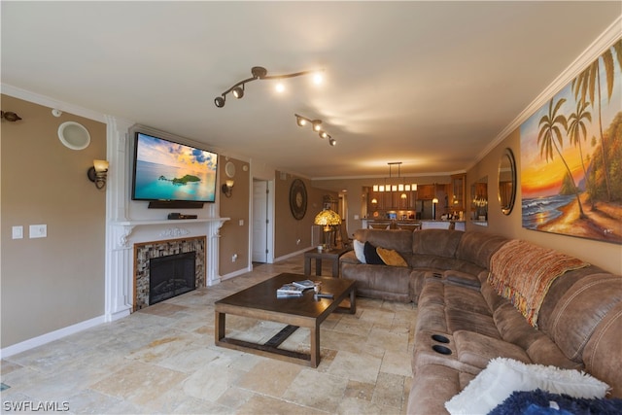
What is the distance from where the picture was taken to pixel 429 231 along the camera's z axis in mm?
4594

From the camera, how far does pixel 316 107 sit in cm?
294

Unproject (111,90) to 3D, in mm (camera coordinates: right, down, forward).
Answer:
(-1857, -1084, 2586)

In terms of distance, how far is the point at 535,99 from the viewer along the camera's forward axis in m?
2.67

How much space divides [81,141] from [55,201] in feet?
2.33

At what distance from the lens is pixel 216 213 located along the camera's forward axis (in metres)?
5.01

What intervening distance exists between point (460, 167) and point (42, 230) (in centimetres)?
778

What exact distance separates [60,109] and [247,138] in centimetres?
212

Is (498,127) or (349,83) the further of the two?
(498,127)

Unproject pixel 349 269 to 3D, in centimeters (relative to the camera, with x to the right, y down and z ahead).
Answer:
(59, 95, 424)

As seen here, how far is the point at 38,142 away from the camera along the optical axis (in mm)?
2725

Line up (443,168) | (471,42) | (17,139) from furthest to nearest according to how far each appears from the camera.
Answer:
(443,168) > (17,139) > (471,42)

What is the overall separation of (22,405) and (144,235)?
216 cm

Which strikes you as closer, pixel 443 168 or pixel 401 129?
pixel 401 129

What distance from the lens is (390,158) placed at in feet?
19.2

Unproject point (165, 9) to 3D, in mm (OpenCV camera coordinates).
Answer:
(-795, -1085, 1521)

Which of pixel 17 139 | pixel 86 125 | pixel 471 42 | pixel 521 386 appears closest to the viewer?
pixel 521 386

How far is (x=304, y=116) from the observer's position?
3.21 meters

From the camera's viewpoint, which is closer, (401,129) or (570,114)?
(570,114)

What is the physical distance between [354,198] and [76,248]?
7.01 meters

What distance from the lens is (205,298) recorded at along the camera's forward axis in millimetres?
4145

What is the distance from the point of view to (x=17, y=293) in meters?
2.59

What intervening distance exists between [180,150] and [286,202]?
3723mm
